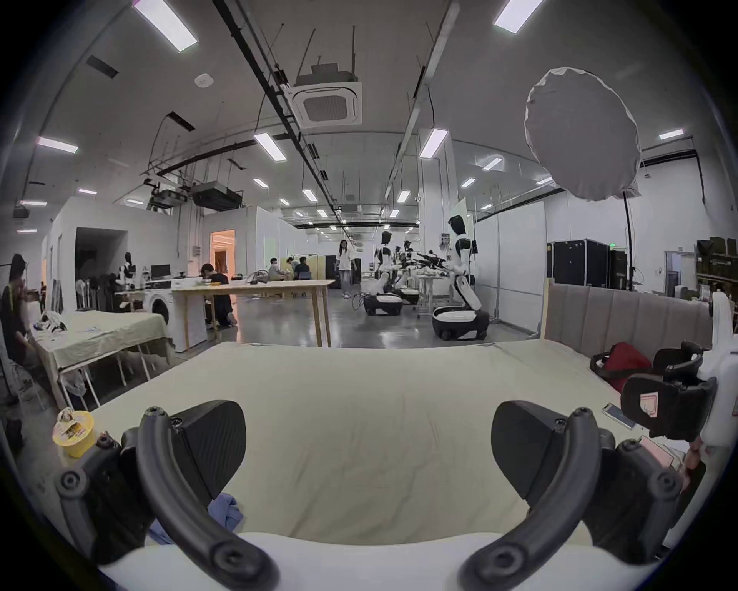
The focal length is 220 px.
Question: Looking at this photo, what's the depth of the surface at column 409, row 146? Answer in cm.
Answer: 573.4 cm

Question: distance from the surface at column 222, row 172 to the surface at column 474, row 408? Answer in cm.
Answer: 825.8 cm

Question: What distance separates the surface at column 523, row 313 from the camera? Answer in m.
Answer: 2.585 m

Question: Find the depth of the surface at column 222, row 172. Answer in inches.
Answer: 210.1 in

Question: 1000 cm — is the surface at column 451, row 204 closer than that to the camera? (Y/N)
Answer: Y

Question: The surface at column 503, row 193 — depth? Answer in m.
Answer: 6.770 m

